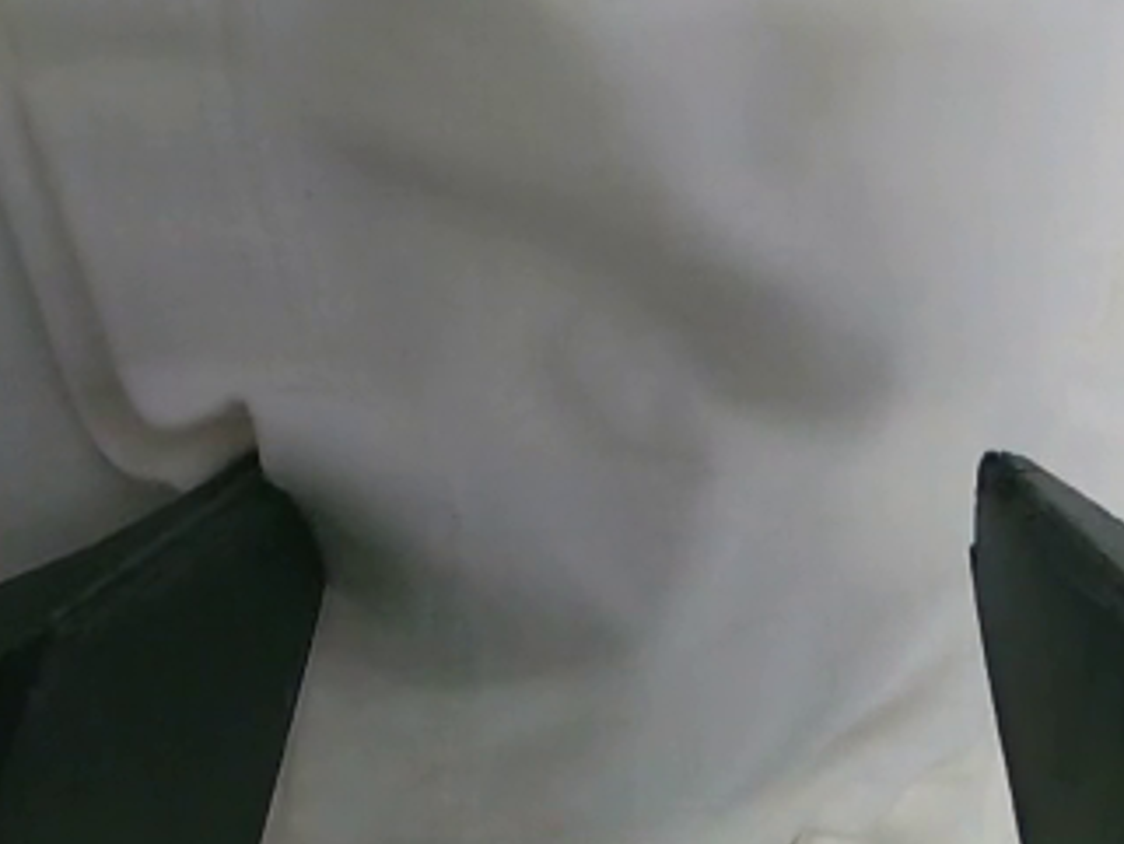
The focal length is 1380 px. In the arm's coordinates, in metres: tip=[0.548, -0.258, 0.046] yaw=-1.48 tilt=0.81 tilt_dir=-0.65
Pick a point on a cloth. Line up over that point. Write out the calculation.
Cloth: pixel (621, 15)
Spot straight below the gripper: (588, 440)
Error right in the image ≈ 0.002 m
Error up in the image ≈ 0.049 m
Image right, in the arm's axes = (cos(yaw), sin(yaw)) = (cos(-1.48), sin(-1.48)) = (0.091, -0.996)
Image up, in the arm's axes = (-sin(yaw), cos(yaw)) = (0.996, 0.091)
Move = error right × image right + error up × image up = 0.002 × (0.091, -0.996) + 0.049 × (0.996, 0.091) = (0.049, 0.002) m
Target = tip + move = (0.548, -0.258) + (0.049, 0.002) = (0.597, -0.256) m
Distance to move = √(0.049² + 0.002²) = 0.049 m
Already lined up (within 0.02 m)? 0.049 ≥ 0.02, so no
